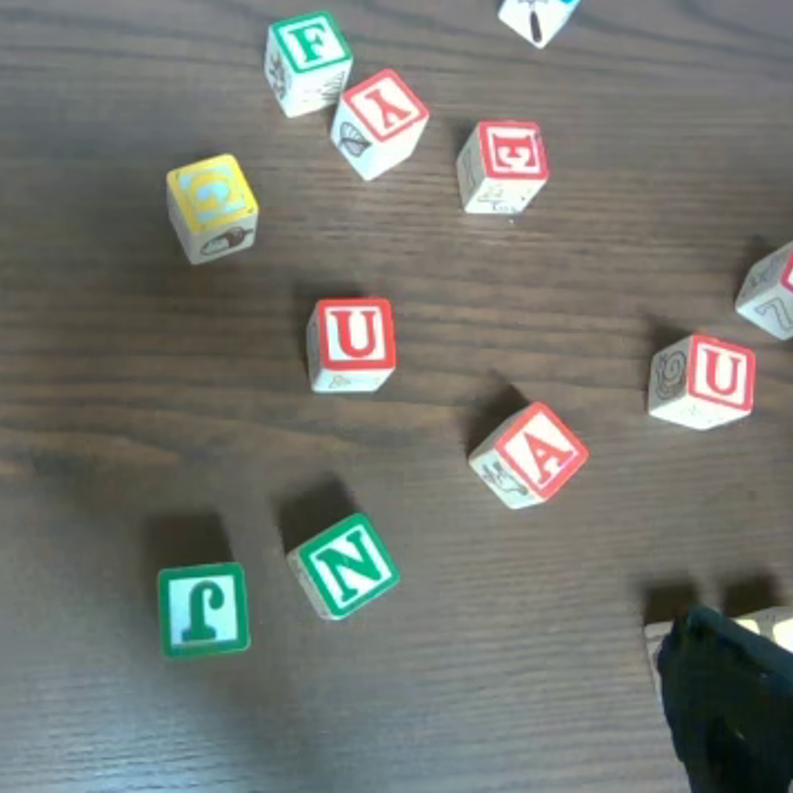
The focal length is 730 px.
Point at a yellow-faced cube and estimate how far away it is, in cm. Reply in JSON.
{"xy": [212, 194], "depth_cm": 29.6}
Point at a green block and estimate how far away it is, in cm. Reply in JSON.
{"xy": [201, 589], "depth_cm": 25.3}
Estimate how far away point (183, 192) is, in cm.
29.5
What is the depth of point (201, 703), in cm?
27.1
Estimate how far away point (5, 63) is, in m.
0.335
